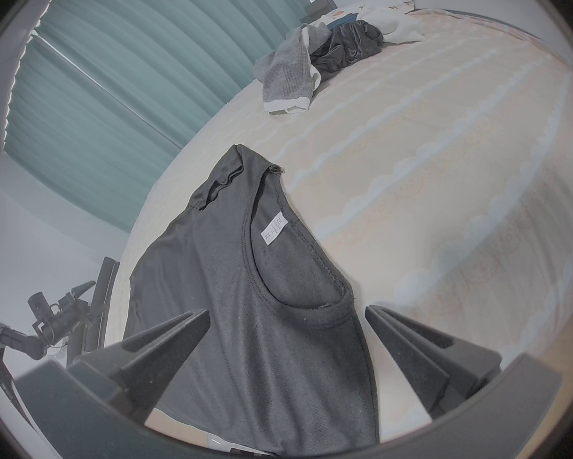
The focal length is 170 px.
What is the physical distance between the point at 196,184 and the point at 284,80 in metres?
0.329

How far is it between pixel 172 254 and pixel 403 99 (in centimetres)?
45.6

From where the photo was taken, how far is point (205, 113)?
1237 mm

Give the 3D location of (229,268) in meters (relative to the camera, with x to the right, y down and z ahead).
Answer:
(-0.063, 0.043, 0.181)

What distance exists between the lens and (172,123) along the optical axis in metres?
1.197

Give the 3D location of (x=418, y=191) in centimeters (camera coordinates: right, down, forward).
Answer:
(10.2, -2.9, 11.1)

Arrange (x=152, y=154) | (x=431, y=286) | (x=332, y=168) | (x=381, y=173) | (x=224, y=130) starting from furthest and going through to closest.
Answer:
(x=152, y=154)
(x=224, y=130)
(x=332, y=168)
(x=381, y=173)
(x=431, y=286)

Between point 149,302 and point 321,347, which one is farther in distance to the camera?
point 149,302

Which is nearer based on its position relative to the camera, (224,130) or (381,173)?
(381,173)

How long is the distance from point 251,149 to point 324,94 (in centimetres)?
17.3

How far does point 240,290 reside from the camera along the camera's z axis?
0.161 metres

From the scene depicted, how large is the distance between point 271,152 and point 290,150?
4.2cm

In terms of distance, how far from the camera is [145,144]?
1.236 metres

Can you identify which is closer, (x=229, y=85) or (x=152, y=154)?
(x=229, y=85)

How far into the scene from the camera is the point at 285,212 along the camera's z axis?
6.84 inches

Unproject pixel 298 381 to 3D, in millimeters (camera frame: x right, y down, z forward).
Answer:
(9, 110, 99)

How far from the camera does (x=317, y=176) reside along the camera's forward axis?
0.589ft

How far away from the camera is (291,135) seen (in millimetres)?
248

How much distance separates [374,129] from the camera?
0.530 feet

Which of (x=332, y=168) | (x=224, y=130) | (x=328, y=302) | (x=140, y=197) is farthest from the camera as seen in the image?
(x=140, y=197)

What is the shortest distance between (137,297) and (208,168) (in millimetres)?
407

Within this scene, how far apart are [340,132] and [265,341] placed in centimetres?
23.8

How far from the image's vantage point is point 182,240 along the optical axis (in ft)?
0.956
